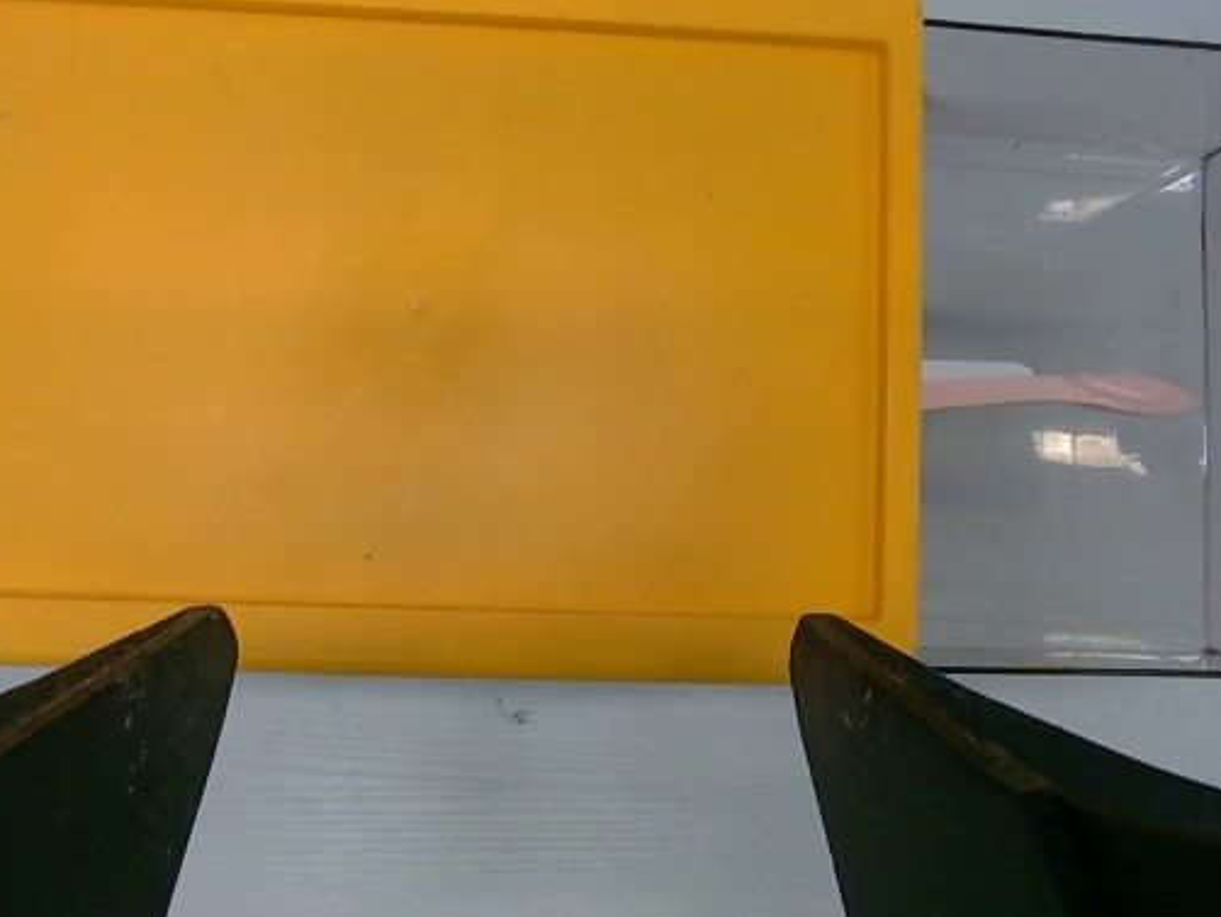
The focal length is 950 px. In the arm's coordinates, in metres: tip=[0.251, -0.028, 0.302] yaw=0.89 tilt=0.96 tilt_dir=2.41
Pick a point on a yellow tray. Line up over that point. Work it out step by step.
Yellow tray: at (441, 314)
Spot straight below the gripper: (504, 618)
Error right in the image ≈ -0.014 m
Error up in the image ≈ 0.068 m
Image right, in the arm's axes = (cos(yaw), sin(yaw)) = (cos(0.89), sin(0.89)) = (0.629, 0.777)
Image up, in the arm's axes = (-sin(yaw), cos(yaw)) = (-0.777, 0.629)
Move = error right · image right + error up · image up = -0.014 · (0.629, 0.777) + 0.068 · (-0.777, 0.629) = (-0.062, 0.032) m
New position = tip + move = (0.251, -0.028) + (-0.062, 0.032) = (0.189, 0.004) m
Distance to move = √((-0.062)² + 0.032²) = 0.070 m
Lined up already (within 0.02 m)? 0.070 ≥ 0.02, so no
